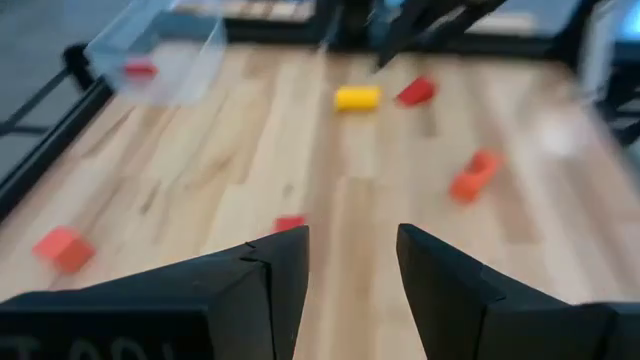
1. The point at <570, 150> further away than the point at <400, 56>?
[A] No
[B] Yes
[A] No
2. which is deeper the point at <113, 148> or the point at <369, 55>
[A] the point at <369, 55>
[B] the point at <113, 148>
[A] the point at <369, 55>
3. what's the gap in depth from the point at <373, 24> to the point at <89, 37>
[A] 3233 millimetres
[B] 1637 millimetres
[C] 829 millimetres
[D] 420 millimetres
[B] 1637 millimetres
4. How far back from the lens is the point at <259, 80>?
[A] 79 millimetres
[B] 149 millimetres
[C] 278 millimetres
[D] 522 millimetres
[D] 522 millimetres
